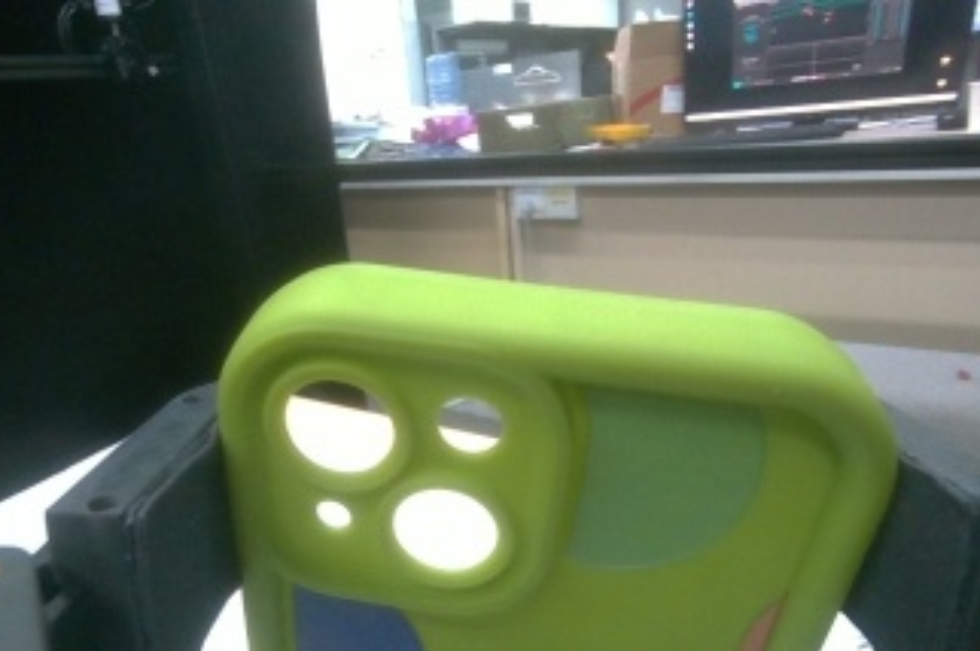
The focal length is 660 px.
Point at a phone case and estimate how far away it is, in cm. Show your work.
Pixel: (570, 570)
Edges: (232, 497), (887, 497)
Apparent size = 887 - 232 = 655 px
Actual size ~ 7.7 cm
Depth = focal length * actual size / apparent size = 660 * 7.7 / 655 = 7.8 cm
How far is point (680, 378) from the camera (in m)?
0.070
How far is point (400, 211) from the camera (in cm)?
196.1
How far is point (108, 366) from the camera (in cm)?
132.7
